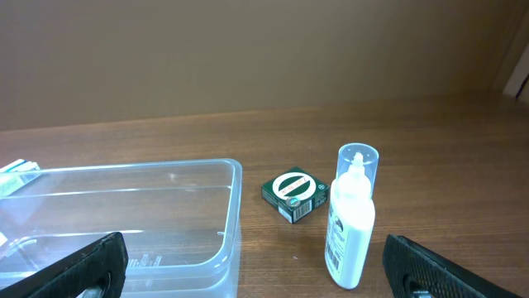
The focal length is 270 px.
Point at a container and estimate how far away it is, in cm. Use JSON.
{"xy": [166, 202], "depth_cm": 38.2}
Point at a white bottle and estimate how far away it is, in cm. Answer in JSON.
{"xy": [351, 207], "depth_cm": 21.2}
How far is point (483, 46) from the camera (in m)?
0.548
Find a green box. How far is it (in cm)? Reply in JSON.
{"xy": [294, 191], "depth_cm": 34.1}
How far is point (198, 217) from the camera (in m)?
0.352
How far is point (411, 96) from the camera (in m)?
0.607
